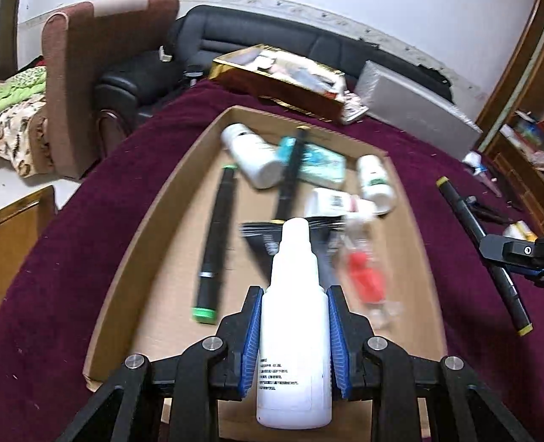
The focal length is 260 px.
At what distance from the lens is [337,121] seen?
38.9 centimetres

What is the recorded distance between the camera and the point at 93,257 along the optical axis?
15.0 centimetres

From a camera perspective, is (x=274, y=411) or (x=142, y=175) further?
(x=142, y=175)

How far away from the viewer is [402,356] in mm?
65

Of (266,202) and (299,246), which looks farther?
(266,202)

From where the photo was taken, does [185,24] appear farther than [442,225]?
Yes

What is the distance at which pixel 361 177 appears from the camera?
0.274 meters

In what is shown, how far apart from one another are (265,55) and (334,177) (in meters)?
0.401

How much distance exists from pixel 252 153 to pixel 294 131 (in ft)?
0.290

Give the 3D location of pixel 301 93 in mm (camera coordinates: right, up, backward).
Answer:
(43, 198, -369)

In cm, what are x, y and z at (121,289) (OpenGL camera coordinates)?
(-8.1, -3.6, -11.9)

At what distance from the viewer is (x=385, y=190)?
0.242 meters

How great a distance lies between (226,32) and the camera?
116.7 cm

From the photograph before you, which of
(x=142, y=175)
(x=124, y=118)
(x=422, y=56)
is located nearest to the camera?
(x=142, y=175)

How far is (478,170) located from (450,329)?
484mm

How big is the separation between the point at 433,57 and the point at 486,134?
640 millimetres

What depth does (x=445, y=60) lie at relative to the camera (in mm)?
1230

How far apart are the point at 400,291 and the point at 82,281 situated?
244 mm

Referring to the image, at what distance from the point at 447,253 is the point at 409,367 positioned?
0.258 meters

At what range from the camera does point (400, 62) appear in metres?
1.242

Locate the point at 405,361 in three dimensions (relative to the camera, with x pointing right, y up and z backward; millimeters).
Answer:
(40, -43, -63)

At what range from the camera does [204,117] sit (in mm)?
308

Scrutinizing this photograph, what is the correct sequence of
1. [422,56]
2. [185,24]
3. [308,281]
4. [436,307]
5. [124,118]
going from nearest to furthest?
[308,281], [436,307], [124,118], [185,24], [422,56]
